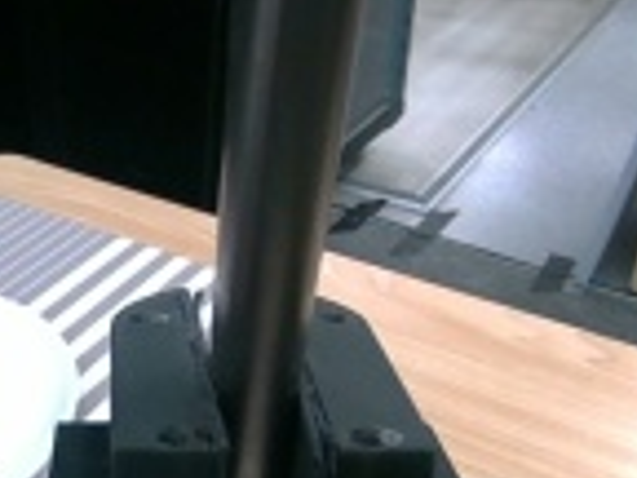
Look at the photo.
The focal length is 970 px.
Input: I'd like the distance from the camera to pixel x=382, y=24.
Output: around 2.05 metres
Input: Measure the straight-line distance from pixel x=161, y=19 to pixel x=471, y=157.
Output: around 0.95 metres
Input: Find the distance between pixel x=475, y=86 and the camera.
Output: around 2.60 metres
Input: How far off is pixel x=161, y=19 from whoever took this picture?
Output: around 1.52 metres
